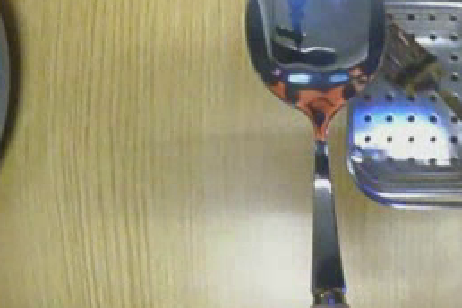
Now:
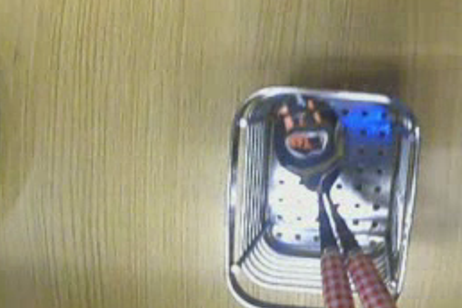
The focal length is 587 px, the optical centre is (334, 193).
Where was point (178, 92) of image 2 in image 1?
[237, 13]
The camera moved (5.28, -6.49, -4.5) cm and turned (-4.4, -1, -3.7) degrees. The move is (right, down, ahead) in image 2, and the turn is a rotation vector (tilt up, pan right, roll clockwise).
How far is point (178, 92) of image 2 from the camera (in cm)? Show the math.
In image 1: (237, 13)
Lens distortion: too large to triangulate
Depth by eye ≈ 32.5 cm
